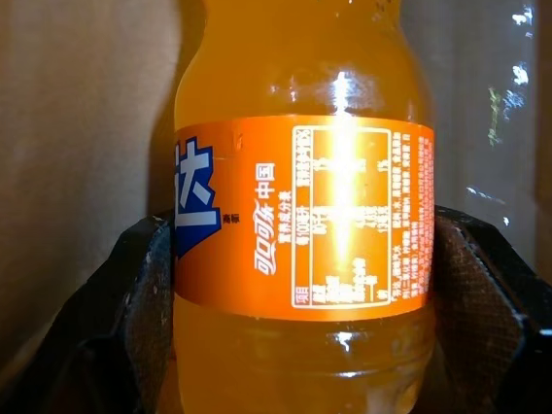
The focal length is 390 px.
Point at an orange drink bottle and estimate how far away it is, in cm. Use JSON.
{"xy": [304, 153], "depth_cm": 6.9}
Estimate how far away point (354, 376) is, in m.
0.07
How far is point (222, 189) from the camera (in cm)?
7.3
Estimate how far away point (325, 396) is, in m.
0.07
